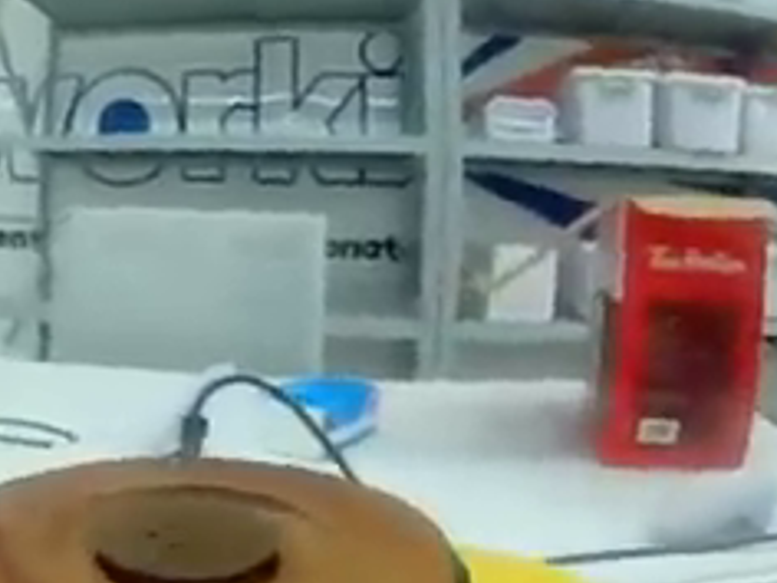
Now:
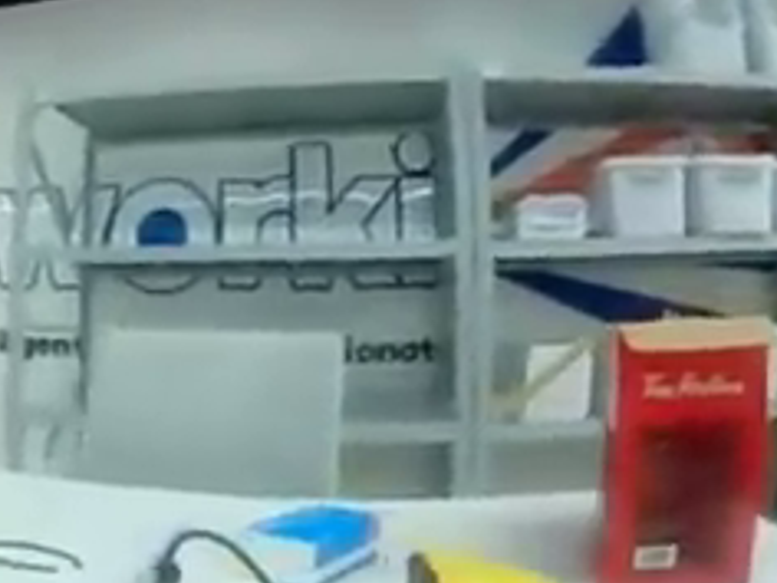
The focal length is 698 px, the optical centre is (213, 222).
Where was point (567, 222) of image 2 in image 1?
[537, 126]
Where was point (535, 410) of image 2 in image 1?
[499, 311]
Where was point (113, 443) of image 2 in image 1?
[83, 329]
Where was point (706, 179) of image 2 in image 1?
[675, 95]
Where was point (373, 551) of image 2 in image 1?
[373, 424]
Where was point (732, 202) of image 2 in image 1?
[699, 120]
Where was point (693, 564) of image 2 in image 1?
[693, 442]
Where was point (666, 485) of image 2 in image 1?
[666, 362]
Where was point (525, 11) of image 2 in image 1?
out of view
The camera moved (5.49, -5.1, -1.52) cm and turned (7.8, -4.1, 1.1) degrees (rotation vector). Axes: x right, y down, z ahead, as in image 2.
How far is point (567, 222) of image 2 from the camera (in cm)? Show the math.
In image 1: (537, 126)
Lens distortion: too large to triangulate
Depth by eye ≈ 190.1 cm
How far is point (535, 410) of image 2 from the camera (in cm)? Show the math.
In image 1: (499, 311)
Lens distortion: too large to triangulate
Depth by eye ≈ 191.1 cm
